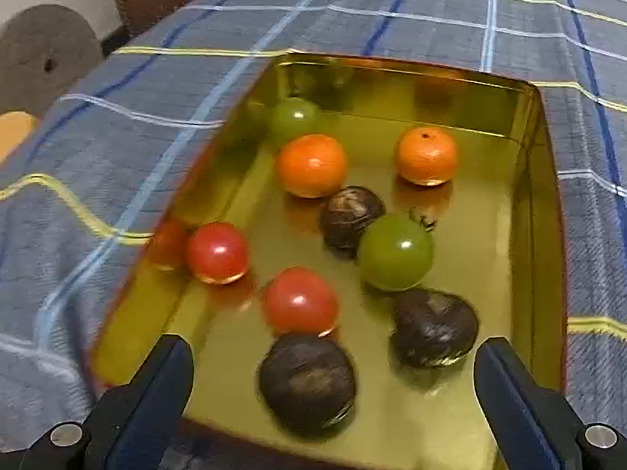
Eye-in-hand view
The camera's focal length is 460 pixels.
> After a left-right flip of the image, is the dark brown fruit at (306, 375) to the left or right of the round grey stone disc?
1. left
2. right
1. left
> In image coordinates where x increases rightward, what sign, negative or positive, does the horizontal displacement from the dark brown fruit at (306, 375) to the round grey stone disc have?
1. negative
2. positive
1. negative
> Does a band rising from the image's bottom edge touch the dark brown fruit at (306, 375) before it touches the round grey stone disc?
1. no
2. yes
2. yes
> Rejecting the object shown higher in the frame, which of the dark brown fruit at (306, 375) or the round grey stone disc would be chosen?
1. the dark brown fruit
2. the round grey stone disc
1. the dark brown fruit
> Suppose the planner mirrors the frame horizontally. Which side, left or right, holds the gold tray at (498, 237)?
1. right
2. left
2. left
